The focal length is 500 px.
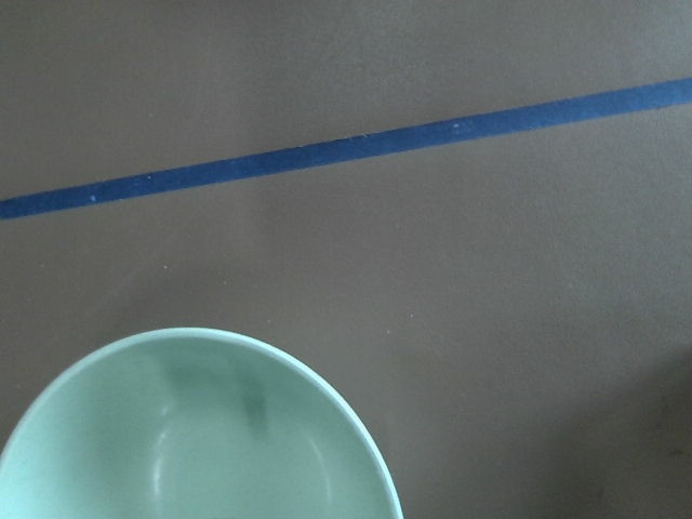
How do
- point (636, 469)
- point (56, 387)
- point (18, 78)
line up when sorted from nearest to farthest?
1. point (56, 387)
2. point (636, 469)
3. point (18, 78)

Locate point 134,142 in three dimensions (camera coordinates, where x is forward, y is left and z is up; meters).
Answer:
(0.226, 0.096, 0.052)

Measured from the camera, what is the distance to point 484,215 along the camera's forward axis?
8.02 inches

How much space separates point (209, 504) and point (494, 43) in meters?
0.221

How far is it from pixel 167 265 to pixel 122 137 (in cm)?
6.3

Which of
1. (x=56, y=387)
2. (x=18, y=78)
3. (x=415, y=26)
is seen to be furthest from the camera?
(x=18, y=78)

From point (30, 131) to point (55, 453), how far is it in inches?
5.86

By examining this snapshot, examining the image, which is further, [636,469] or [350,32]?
[350,32]

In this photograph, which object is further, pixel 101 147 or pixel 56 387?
pixel 101 147

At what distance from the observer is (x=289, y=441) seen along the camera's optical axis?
7.77 inches

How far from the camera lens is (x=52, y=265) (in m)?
0.226

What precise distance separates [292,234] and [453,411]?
0.321ft

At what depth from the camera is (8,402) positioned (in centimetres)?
22.2

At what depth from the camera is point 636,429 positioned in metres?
0.189

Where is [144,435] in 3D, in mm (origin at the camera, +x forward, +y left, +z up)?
(194, 79, -69)

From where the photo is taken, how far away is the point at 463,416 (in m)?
0.197

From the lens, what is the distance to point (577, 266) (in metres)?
0.197

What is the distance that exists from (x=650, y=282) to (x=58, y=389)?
216mm

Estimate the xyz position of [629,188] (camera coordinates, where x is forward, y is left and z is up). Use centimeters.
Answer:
(19.8, -11.2, 2.7)

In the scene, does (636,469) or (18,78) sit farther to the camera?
(18,78)

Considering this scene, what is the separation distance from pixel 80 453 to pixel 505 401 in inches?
6.26

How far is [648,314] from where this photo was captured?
0.631 ft

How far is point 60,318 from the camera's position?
0.731 feet
